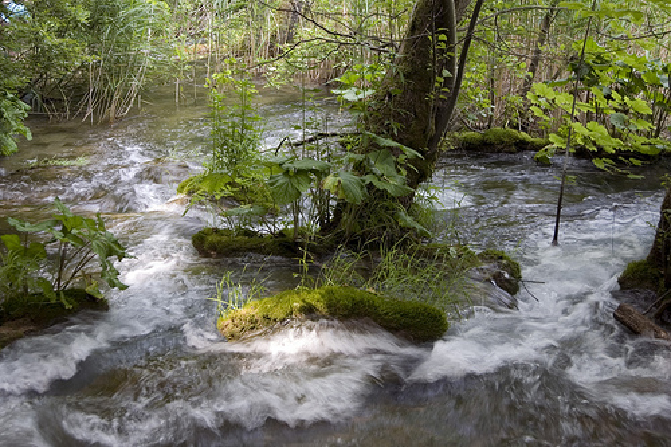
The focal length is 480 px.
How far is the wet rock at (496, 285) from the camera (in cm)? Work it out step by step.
Edges: (468, 287), (520, 286)
True size ≈ 33.3 cm
Size in the image = √((520 - 468)² + (287 - 286)²) = 52 px
Depth = focal length · true size / size in the image = 480 · 33.3 / 52 = 307.4 cm
